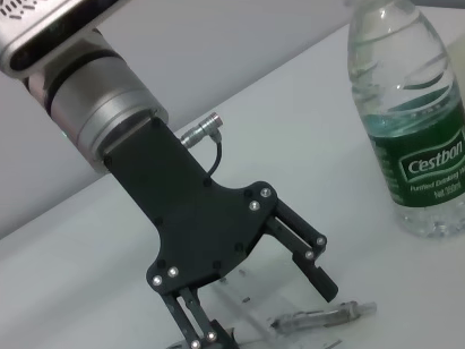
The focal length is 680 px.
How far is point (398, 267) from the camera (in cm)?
44.7
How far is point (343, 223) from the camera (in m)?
0.517
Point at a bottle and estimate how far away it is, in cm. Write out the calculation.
Pixel: (405, 92)
Edges: (360, 118), (457, 86)
Size in the image = sqrt((457 - 360)**2 + (118 - 86)**2) = 102 px
True size ~ 5.8 cm
Depth = focal length * true size / size in the image = 680 * 5.8 / 102 = 38.7 cm
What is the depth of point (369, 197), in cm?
53.0
